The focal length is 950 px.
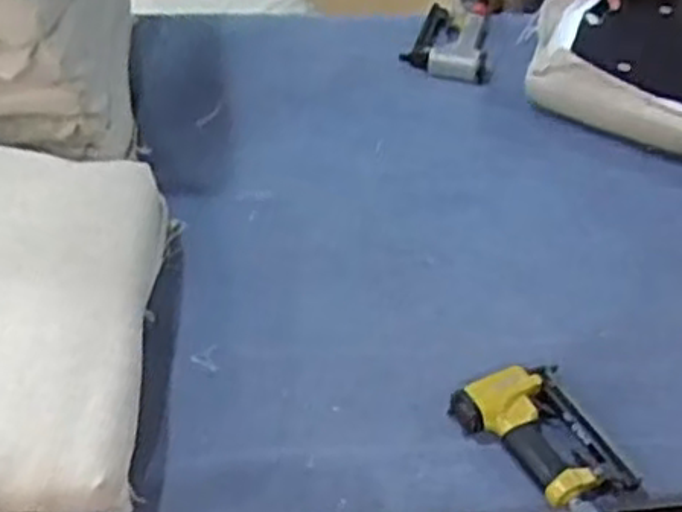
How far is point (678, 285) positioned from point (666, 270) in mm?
31

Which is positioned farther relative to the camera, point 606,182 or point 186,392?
point 606,182

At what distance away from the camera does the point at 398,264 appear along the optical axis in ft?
4.244

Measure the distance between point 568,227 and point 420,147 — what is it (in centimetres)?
26.5

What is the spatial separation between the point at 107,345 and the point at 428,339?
38.2 centimetres

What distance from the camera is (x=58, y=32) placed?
1230 mm

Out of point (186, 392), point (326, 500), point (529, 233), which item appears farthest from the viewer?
point (529, 233)

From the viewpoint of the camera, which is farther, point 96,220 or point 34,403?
point 96,220

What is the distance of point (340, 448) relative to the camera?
1.088 meters

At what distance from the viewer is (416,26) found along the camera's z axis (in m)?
1.671

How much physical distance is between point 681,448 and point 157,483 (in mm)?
595

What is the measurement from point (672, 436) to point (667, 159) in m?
0.517

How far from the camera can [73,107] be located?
1.264m

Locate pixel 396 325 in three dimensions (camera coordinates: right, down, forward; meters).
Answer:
(0.071, 0.088, 1.204)

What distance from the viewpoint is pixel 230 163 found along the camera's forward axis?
4.528ft

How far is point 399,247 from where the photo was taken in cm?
130.5

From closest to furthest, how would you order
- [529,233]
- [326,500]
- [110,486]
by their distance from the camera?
[110,486] → [326,500] → [529,233]

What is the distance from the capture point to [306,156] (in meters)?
1.429

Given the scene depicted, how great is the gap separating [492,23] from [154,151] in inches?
26.63

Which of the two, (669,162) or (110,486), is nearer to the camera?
(110,486)

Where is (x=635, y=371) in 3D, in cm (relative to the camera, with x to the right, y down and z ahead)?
(36.7, 14.3, 115.1)

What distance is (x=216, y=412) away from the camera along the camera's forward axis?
1.125 m

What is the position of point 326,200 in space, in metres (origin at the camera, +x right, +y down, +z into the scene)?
(-0.018, -0.077, 1.352)
